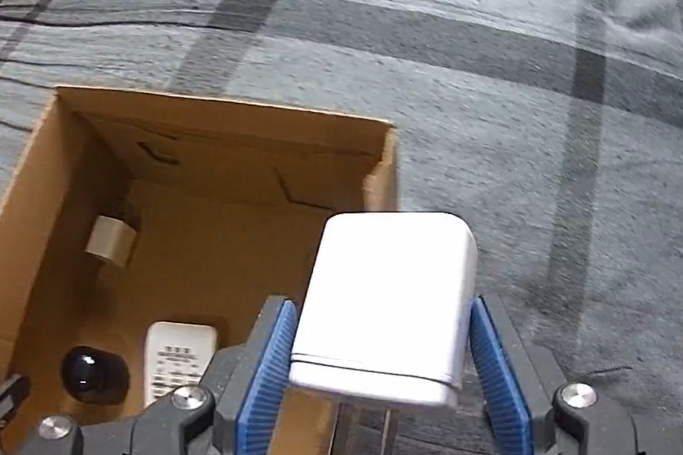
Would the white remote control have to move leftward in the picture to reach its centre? no
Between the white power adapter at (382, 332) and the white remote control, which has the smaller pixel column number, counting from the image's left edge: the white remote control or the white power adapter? the white remote control
